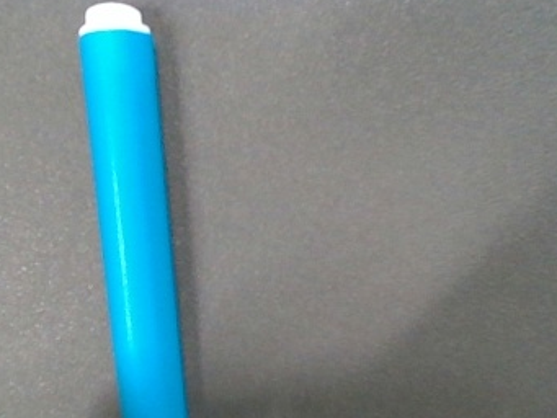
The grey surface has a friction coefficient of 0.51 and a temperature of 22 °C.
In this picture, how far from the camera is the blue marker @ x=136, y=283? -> 13.5 cm
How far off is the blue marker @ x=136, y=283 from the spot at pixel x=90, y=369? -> 3.0 cm
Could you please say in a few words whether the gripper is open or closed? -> Can't tell, no gripper visible
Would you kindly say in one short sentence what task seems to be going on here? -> No action is visible, though the camera may be viewing a blue marker to be picked up.
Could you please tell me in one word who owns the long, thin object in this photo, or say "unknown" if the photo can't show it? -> Unknown
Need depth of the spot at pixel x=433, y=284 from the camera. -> 14.7 cm
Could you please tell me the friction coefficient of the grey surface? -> It is 0.51
